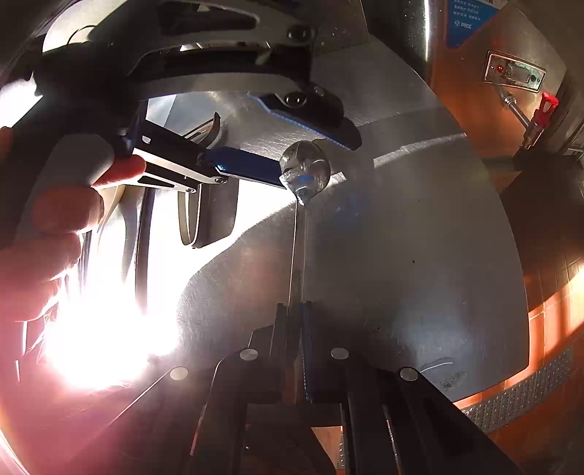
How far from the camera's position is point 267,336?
0.100 metres

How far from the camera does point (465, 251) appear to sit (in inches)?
4.63

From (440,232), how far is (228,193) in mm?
171

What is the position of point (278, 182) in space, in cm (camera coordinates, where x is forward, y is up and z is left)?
(15.1, 4.9, 0.8)

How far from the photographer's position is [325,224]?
0.510 feet

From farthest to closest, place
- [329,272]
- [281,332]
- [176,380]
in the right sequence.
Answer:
[329,272]
[281,332]
[176,380]

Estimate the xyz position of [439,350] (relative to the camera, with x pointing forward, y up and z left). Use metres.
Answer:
(0.112, -0.062, -0.095)

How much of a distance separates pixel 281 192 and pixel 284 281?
69 mm

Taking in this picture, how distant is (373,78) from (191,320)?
0.954 ft

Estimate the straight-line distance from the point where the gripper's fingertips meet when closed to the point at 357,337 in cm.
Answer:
4.5

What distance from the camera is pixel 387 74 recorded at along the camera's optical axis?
0.162 m

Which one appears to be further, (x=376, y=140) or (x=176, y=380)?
(x=376, y=140)

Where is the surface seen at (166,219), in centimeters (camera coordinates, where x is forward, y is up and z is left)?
(21.4, 3.6, 13.4)

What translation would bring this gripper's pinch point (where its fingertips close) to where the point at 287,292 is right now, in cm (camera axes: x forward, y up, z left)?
(2.5, 0.9, 0.4)

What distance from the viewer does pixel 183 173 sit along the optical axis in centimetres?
13.3

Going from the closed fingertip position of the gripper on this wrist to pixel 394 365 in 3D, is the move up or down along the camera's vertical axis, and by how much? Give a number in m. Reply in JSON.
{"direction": "down", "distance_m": 0.035}

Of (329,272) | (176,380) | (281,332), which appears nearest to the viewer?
(176,380)

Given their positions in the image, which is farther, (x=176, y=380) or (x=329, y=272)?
(x=329, y=272)

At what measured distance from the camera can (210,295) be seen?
17.6 cm

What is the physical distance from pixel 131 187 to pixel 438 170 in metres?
0.367

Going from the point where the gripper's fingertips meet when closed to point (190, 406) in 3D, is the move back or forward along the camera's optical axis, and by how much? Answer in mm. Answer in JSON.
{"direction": "back", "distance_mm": 74}

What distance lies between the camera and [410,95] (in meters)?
0.150

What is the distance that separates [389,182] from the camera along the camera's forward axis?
0.145m

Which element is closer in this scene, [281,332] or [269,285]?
[281,332]

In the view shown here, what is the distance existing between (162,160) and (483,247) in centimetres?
21.8

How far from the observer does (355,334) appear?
13.4 cm

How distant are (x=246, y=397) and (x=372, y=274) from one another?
0.348ft
